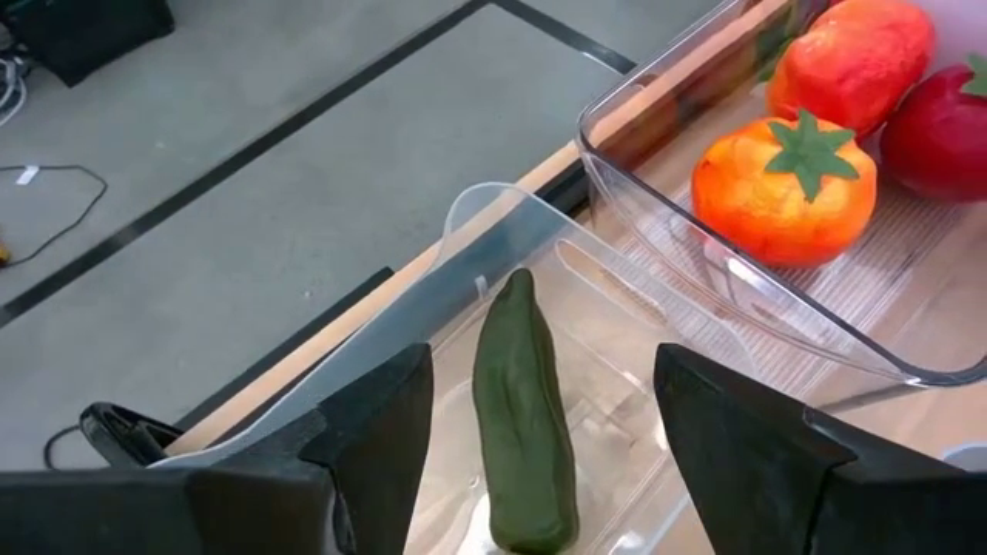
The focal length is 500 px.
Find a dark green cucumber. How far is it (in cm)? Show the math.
Position in the image: (526, 444)
Opposite edges: (479, 418), (561, 407)
Apparent size = √((561 - 479)² + (418 - 407)²) = 83 px
Real size ≈ 3.6 cm
Distance = focal length × real size / apparent size = 500 × 3.6 / 83 = 21.7 cm
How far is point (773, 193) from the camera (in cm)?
22.4
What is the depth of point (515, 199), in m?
0.219
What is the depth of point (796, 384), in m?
0.239
